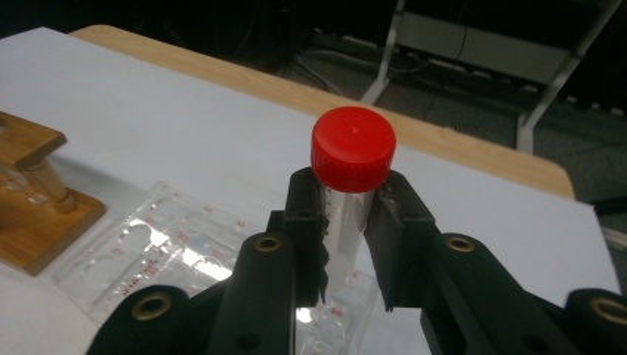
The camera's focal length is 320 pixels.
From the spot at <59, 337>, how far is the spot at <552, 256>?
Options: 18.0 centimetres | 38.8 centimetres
38.8 centimetres
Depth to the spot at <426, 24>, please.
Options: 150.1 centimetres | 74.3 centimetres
150.1 centimetres
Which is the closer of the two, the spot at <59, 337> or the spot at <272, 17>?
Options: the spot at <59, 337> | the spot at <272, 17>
the spot at <59, 337>
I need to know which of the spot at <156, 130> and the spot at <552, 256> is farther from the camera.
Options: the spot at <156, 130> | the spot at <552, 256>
the spot at <156, 130>
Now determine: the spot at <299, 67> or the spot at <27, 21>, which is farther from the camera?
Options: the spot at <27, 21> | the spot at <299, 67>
the spot at <299, 67>
